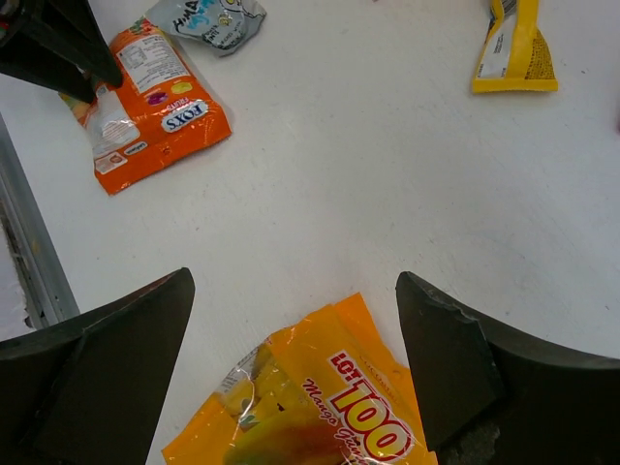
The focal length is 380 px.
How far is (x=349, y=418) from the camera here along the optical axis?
231 mm

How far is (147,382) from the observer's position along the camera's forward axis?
10.9 centimetres

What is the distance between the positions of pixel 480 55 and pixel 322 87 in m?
0.143

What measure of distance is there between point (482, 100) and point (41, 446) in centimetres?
35.9

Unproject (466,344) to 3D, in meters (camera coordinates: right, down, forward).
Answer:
(0.035, 0.024, 0.085)

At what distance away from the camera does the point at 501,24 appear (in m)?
0.316

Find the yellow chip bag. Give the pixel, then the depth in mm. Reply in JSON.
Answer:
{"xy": [310, 397], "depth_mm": 241}

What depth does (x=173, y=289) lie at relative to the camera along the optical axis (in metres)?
0.128

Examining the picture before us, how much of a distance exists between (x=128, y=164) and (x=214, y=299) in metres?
0.152

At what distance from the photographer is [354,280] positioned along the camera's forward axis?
1.017 ft

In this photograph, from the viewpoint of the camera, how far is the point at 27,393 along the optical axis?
0.207ft

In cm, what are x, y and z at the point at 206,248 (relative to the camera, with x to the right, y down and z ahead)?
(-9.2, 0.9, 33.8)

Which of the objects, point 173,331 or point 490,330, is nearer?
point 490,330

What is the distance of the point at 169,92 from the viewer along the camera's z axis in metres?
0.342

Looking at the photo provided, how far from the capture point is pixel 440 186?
314 mm

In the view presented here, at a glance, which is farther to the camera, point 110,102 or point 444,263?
point 110,102

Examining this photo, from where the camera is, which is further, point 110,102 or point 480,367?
point 110,102

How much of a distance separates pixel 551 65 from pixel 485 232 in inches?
5.87
